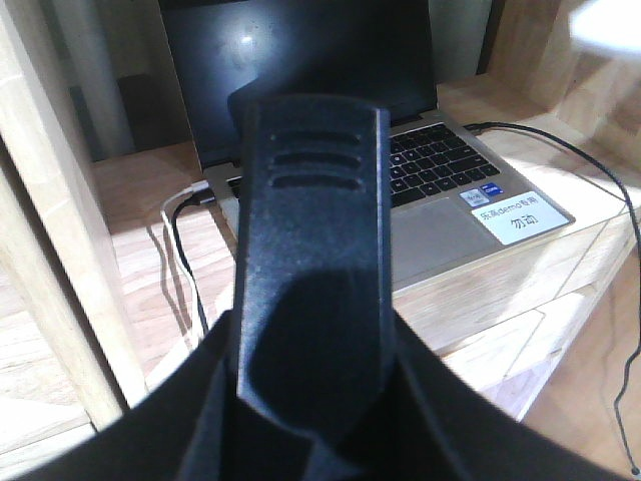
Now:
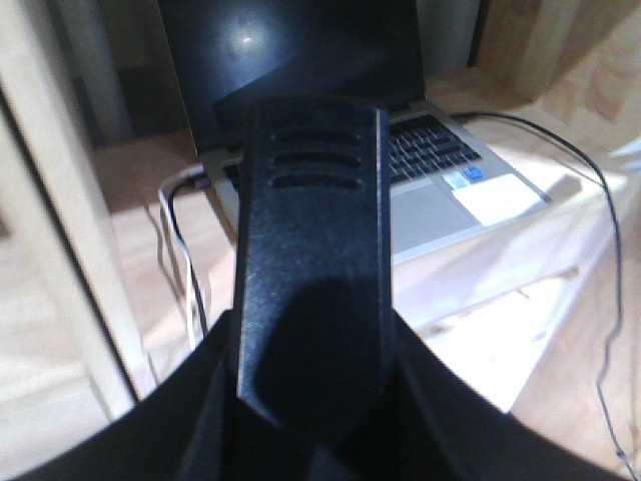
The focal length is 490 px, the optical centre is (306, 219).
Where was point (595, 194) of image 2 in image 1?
[617, 210]
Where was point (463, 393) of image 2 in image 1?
on the gripper
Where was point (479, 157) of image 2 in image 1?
[496, 172]
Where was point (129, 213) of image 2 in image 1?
[131, 234]
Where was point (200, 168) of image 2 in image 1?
[205, 184]
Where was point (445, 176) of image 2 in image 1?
[461, 192]
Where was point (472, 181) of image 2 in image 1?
[490, 197]
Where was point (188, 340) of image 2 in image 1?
hidden
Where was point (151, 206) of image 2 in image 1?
[154, 226]
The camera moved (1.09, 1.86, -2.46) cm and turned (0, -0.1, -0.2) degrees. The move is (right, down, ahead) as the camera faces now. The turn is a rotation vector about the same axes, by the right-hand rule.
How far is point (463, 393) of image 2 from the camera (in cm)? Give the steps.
In image 1: it moves with the camera, so can't triangulate
Depth ≈ 8.4 cm
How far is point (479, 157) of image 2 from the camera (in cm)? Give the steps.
In image 1: (496, 172)
Lens distortion: small
Corrected for the turn = (496, 172) rotated by (0, 0.1, 0.2) degrees = (497, 173)
Parallax in x = 497 - 479 = 18 px
Pixels from centre = 497 - 306 = 191 px
Depth = (focal length × move right - pixels from centre × move ahead) / parallax = (490 × 1.09 - 191 × (-2.46)) / 18 = (534.1 - (-469.86)) / 18 = 1003.96 / 18 = 55.8 cm
